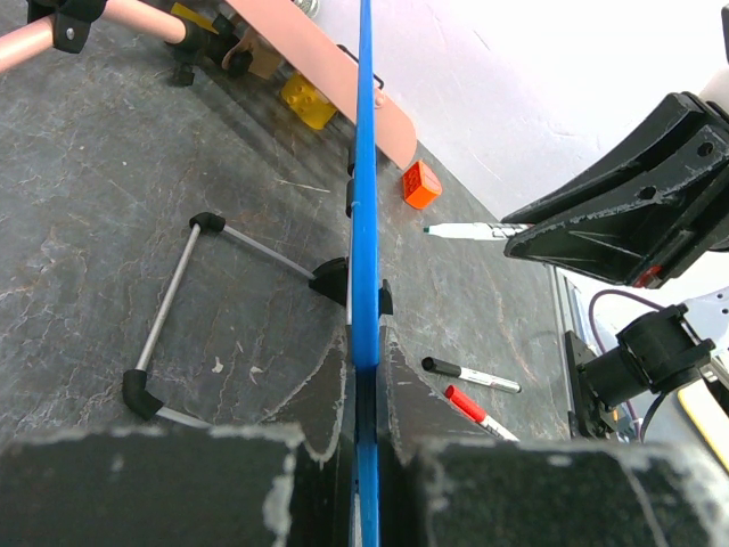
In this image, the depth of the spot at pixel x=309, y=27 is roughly 40.9 centimeters.
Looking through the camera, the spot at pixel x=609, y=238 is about 28.6 centimeters away.
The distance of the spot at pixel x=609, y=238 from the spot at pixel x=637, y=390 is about 38.6 centimeters.
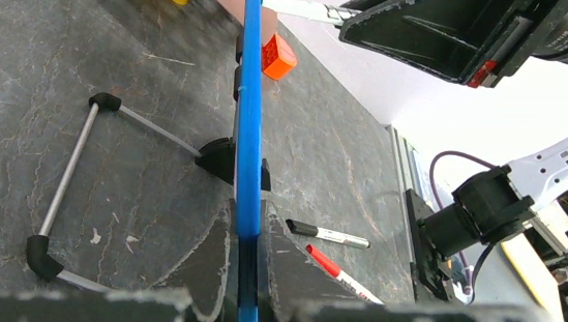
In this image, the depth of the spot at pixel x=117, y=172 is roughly 30.6 centimeters.
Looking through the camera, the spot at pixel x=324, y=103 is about 70.2 centimeters away.
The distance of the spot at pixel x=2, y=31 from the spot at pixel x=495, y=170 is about 56.5 centimeters.
